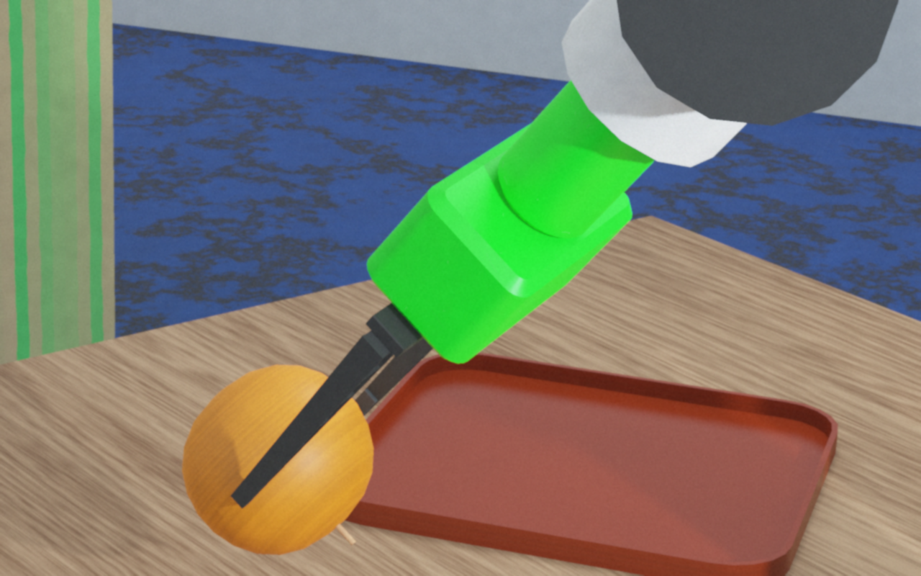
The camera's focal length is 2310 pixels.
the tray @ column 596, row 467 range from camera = 118.4 cm
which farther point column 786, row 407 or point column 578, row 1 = point column 578, row 1
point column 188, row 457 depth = 96.1 cm
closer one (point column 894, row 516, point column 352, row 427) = point column 352, row 427
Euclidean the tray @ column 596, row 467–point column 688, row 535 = 8.4 cm
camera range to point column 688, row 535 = 111.4 cm
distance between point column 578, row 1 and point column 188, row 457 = 345.5 cm
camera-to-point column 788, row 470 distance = 119.1 cm
